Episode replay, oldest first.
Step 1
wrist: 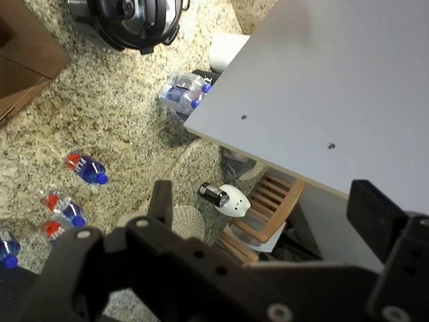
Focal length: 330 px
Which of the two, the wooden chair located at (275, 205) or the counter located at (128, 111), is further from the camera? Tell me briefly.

It would be the wooden chair.

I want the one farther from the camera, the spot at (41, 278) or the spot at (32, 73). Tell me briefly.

That would be the spot at (32, 73).

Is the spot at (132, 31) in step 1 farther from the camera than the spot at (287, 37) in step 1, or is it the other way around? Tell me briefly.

It would be the spot at (132, 31) in step 1.

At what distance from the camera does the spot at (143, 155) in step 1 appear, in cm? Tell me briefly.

It's about 118.5 centimeters away.

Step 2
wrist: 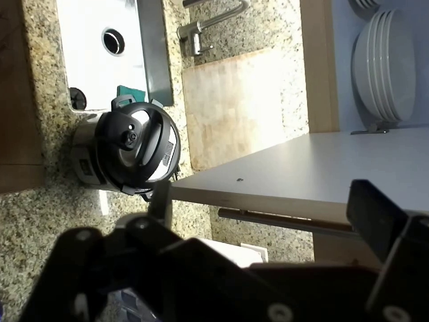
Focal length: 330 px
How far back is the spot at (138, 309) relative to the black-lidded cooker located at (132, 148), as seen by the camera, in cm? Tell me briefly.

17.3 centimeters behind.

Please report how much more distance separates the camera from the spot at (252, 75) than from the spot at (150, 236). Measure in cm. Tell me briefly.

Depth difference is 93.2 centimeters.

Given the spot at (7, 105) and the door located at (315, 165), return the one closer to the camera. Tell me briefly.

The door located at (315, 165) is closest.

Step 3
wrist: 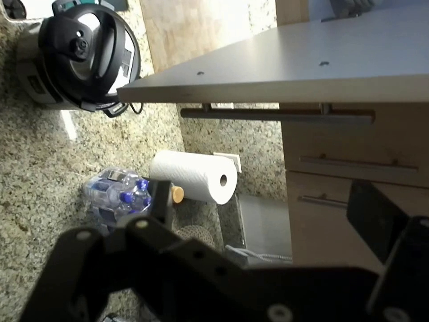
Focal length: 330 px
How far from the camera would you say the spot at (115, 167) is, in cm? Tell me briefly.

I'd estimate 104.3 centimeters.

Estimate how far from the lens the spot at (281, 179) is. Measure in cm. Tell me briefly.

112.0 centimeters, roughly.

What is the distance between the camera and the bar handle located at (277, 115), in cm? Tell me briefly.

About 30.0 centimeters from the camera.

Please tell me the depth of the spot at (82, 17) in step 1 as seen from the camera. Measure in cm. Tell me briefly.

That's 77.4 centimeters.

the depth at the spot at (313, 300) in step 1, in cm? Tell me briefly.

Roughly 8.5 centimeters.

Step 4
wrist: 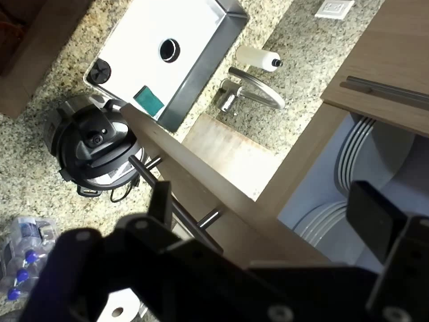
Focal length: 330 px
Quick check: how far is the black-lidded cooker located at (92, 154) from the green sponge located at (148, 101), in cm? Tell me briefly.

Roughly 50.4 centimeters in a straight line.

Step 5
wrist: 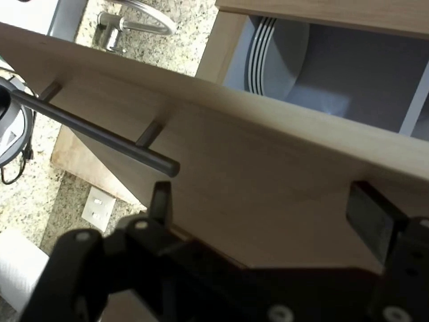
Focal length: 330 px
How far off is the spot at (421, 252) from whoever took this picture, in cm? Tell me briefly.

Its depth is about 9.6 centimeters.

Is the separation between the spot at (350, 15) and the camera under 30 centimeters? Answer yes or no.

no

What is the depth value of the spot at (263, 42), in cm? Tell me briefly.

Somewhere near 60.9 centimeters.

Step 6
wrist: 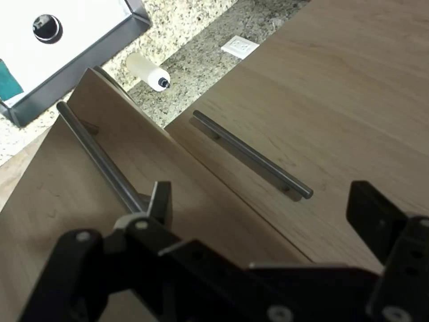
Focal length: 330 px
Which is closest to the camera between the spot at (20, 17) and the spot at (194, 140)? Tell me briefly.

The closer one is the spot at (194, 140).

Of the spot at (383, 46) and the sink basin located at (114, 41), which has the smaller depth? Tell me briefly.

The spot at (383, 46) is nearer the lens.

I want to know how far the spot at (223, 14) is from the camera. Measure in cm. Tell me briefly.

About 114.8 centimeters from the camera.

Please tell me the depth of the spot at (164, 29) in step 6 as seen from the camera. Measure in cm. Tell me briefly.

Its depth is about 104.5 centimeters.

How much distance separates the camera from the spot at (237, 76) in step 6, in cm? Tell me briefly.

Approximately 50.9 centimeters.

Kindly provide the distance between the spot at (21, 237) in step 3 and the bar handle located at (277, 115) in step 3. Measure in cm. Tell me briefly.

I'd say 81.5 centimeters.

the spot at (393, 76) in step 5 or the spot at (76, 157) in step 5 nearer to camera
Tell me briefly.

The spot at (393, 76) in step 5 is the nearer one.

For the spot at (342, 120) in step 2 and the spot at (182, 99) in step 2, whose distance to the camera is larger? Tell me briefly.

The spot at (182, 99) in step 2 is the farther one.

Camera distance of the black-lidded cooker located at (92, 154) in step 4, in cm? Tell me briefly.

About 79.8 centimeters from the camera.

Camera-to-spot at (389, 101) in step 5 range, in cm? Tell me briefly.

Close to 72.3 centimeters.

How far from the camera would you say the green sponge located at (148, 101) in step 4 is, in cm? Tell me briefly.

Maybe 125.4 centimeters.

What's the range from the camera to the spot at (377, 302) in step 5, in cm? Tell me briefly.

I'd say 7.5 centimeters.

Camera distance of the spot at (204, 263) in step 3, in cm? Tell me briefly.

Roughly 8.8 centimeters from the viewpoint.

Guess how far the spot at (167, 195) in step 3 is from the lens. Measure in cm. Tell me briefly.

I'd estimate 13.8 centimeters.

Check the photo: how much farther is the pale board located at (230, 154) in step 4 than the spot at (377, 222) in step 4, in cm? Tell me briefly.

About 96.7 centimeters further away.

